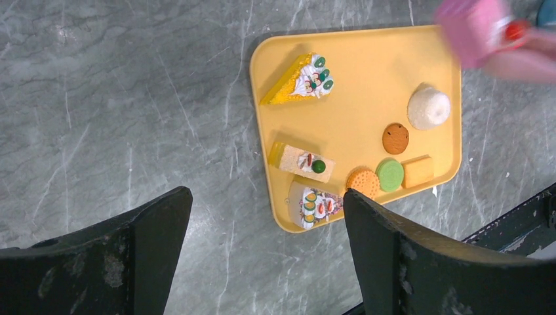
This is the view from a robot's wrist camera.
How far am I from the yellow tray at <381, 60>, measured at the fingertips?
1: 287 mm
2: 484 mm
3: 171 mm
1: 287 mm
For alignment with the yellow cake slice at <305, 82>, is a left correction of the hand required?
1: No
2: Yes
1: No
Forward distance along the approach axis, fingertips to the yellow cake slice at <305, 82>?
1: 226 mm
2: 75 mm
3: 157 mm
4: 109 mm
3: 157 mm
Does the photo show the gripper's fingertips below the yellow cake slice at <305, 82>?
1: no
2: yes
2: yes
